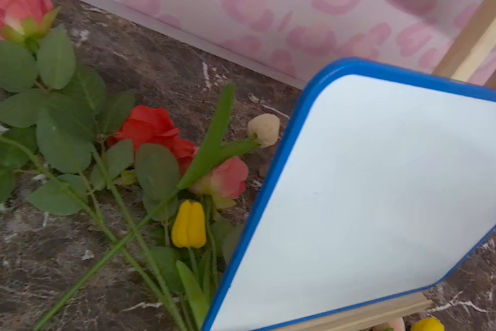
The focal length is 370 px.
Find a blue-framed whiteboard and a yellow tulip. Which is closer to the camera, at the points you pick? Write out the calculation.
Blue-framed whiteboard: at (413, 157), depth: about 21.8 cm
Yellow tulip: at (190, 223), depth: about 35.8 cm
Depths: 21.8 < 35.8
Closer: blue-framed whiteboard
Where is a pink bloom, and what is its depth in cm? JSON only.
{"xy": [11, 12], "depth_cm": 33.9}
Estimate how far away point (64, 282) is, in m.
0.32
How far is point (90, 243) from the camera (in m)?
0.35
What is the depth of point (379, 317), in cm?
36.6
